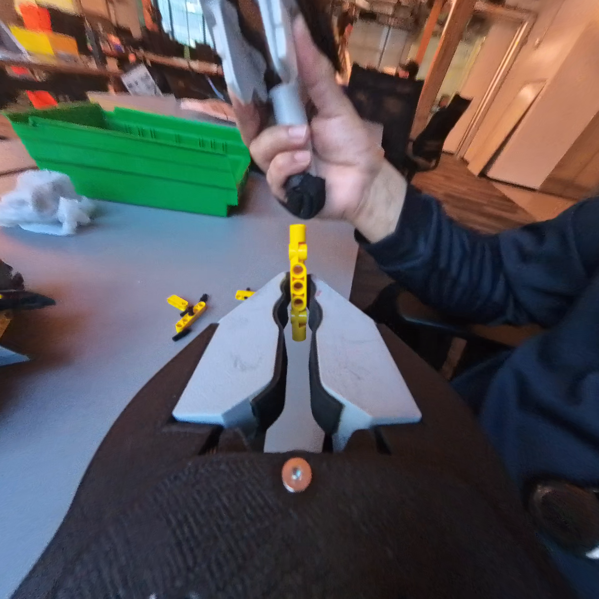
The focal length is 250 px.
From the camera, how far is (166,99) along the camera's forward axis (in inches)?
31.22

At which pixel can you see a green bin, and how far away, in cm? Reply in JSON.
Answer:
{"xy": [136, 155], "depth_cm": 35.6}

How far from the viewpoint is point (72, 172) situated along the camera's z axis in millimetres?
371

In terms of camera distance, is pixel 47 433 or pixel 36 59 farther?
pixel 36 59

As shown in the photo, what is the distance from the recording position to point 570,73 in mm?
3588

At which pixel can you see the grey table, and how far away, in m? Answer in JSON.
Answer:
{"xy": [129, 265], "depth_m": 0.297}

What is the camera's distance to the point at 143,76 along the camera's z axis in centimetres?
256.3

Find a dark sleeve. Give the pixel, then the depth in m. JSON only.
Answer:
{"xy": [486, 269], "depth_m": 0.294}

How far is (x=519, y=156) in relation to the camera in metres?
4.268

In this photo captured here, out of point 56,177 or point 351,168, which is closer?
point 351,168

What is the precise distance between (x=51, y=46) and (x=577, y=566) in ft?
9.393

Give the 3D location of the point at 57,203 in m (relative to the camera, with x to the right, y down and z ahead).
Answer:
(-0.309, -0.122, 0.321)

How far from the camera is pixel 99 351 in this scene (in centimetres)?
20.9

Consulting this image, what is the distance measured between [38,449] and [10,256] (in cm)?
24.1

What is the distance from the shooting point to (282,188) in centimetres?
21.7

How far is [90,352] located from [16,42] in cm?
214.9

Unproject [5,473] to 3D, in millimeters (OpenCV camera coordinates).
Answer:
(-167, 99, 143)

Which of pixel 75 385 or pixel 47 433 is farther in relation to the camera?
pixel 75 385

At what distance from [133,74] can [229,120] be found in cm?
295.8

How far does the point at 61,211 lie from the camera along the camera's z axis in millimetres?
303
